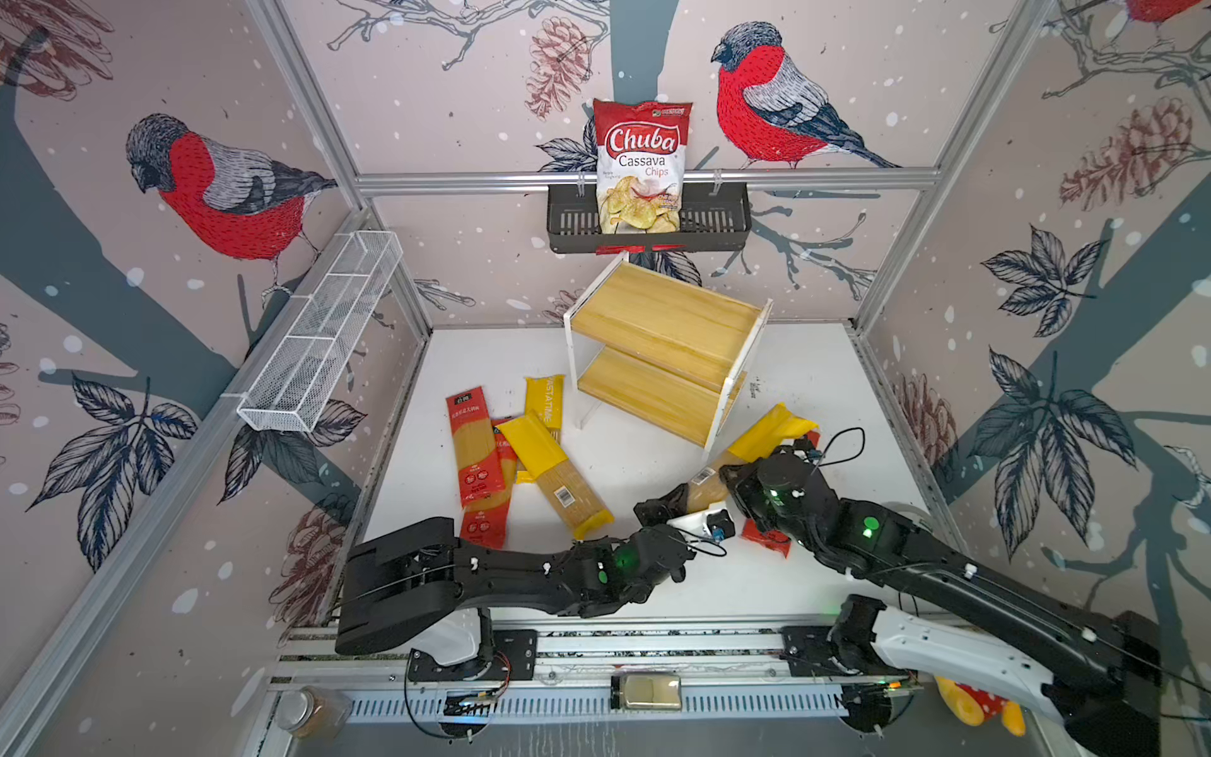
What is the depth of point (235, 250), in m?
0.69
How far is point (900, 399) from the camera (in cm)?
111.5
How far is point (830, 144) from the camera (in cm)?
92.5
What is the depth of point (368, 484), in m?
1.00
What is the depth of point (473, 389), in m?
1.08
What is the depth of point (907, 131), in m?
0.90
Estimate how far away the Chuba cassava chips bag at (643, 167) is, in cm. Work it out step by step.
Opposite edges: (643, 101), (643, 233)
Actual size ≈ 24.0 cm
Apparent size = 233 - 101 = 132 px
Focal length ≈ 460 px
Distance from the camera = focal length × actual size / apparent size = 460 × 24.0 / 132 = 83.6 cm
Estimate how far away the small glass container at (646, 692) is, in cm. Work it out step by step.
Opposite edges: (608, 692), (684, 692)
Actual size ≈ 11.2 cm
Apparent size = 684 - 608 = 76 px
Distance from the camera = focal length × actual size / apparent size = 460 × 11.2 / 76 = 67.8 cm
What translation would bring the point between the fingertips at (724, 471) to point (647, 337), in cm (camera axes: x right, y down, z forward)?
-12.8, -22.3, -0.2
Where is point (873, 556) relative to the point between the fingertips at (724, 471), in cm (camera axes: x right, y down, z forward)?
10.4, 3.2, -25.9
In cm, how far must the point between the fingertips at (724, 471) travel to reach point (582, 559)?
29.2
